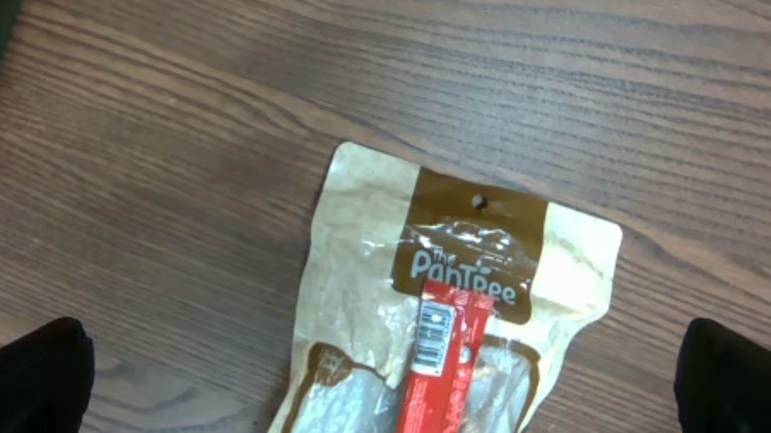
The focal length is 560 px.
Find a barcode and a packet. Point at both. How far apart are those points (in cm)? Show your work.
Barcode: at (436, 314), depth ~ 25.8 cm
Packet: at (414, 225), depth ~ 27.1 cm
Gap across the image ~ 4.1 cm
Depth gap = 27.1 - 25.8 = 1.3 cm
Total distance = sqrt(gap across the image**2 + depth gap**2) = sqrt(4.1**2 + 1.3**2) = 4.3 cm
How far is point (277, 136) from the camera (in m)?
0.288
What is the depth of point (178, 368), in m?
0.291
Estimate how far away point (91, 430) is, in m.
0.293
